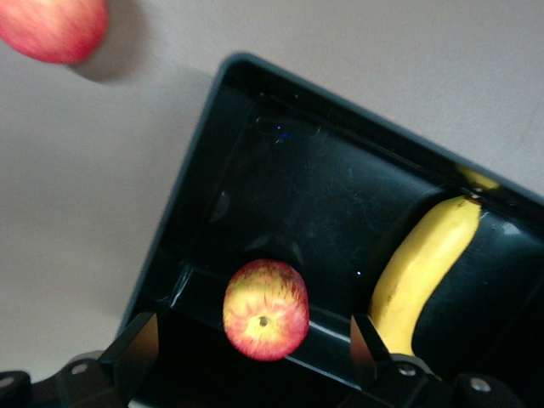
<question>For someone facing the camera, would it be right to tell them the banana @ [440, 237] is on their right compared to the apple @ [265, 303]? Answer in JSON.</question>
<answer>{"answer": "no"}</answer>
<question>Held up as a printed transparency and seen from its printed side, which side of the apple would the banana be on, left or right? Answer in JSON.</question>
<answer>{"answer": "right"}</answer>
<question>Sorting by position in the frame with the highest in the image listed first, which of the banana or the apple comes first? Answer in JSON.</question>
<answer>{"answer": "the banana"}</answer>
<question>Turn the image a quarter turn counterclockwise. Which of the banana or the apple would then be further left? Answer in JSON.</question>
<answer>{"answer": "the banana"}</answer>
